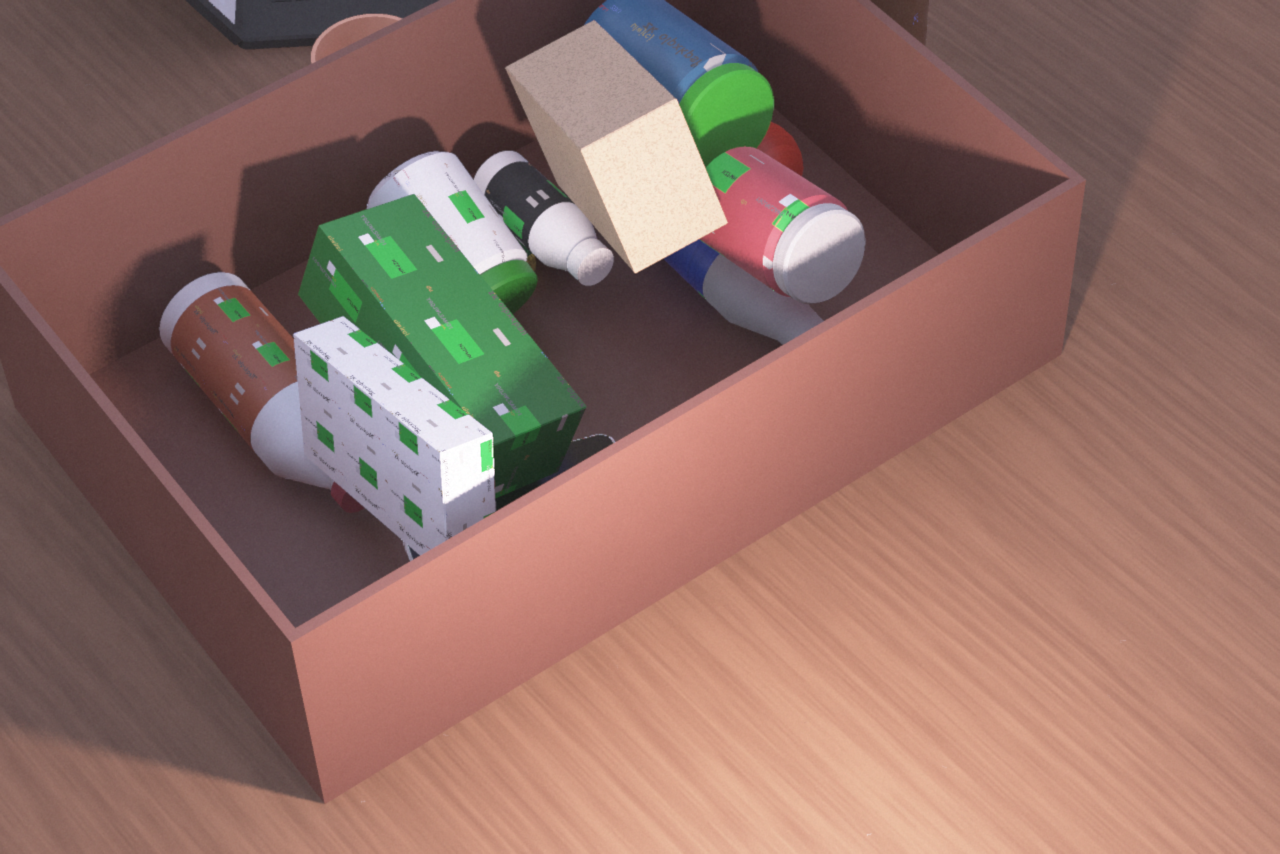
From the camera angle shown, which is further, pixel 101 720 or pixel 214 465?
pixel 214 465

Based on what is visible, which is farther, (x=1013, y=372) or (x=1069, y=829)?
(x=1013, y=372)

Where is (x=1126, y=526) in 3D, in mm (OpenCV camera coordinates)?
(319, 65, 1813)

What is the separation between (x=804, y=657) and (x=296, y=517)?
13.83 inches

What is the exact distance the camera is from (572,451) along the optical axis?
185.1cm

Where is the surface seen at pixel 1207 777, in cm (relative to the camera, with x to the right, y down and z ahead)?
(34.6, 21.4, 168.8)

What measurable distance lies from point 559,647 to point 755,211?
0.313 m

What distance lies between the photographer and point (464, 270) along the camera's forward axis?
5.955 feet

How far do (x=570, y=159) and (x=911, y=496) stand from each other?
316 mm

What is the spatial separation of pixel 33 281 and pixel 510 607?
409 millimetres

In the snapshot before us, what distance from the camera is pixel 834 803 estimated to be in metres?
1.683

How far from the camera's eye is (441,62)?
1936mm

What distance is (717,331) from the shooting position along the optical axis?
1927 mm

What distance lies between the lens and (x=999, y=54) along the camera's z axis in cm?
210.5

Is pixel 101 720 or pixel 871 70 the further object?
pixel 871 70

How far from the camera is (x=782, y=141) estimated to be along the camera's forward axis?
6.411 feet

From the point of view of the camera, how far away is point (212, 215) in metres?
1.891
